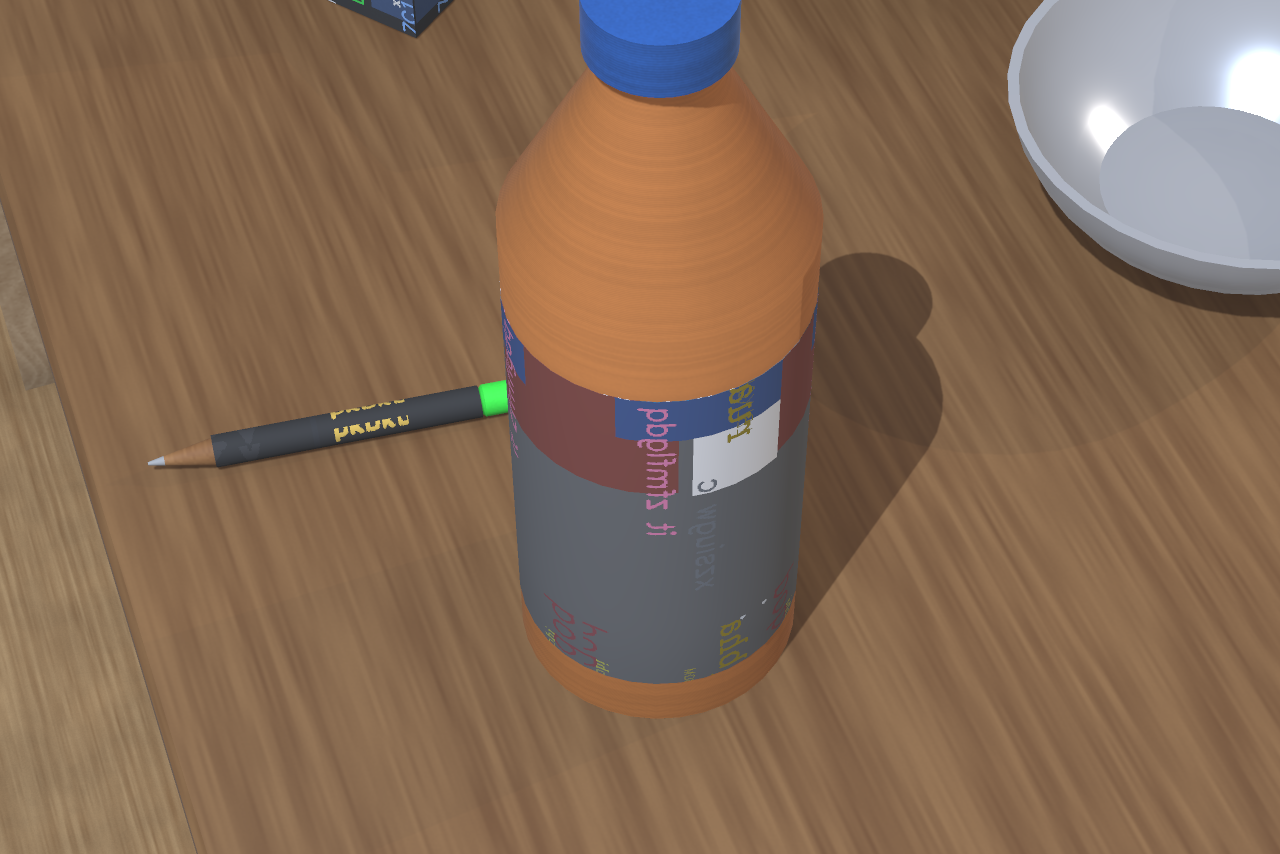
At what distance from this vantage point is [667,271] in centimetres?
49.4

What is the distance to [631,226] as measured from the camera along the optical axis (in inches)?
19.31

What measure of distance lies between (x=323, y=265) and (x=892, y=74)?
6.89 inches

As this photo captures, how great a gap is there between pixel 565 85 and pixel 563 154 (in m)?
0.249

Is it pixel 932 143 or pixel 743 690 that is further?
pixel 932 143

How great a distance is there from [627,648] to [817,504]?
0.273 ft

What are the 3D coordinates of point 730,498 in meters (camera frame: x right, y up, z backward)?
(0.019, -0.015, -0.545)

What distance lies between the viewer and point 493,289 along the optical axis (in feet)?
2.267

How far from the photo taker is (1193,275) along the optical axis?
0.653 meters

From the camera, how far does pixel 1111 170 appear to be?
0.712 meters

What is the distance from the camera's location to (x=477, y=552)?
2.086 ft

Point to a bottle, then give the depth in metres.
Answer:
(659, 365), 0.505 metres

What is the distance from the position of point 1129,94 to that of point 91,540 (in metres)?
0.893

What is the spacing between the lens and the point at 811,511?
64.4 cm

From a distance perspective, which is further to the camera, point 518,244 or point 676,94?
point 518,244

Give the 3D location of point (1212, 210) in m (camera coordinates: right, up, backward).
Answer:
(0.156, 0.059, -0.703)

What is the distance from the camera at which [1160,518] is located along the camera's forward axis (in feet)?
2.106

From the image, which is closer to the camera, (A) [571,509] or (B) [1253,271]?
(A) [571,509]
